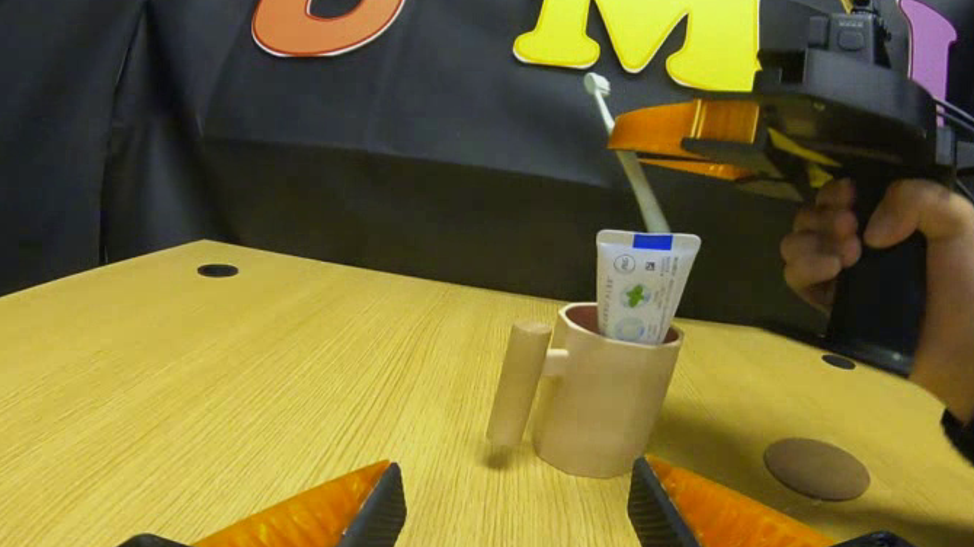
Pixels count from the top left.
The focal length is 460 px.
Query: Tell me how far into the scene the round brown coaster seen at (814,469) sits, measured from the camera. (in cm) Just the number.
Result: 25
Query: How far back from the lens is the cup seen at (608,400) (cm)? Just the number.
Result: 22
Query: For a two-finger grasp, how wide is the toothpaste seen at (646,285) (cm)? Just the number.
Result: 4
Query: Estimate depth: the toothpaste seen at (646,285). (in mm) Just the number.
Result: 203
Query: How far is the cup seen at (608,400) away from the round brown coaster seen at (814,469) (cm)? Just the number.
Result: 19
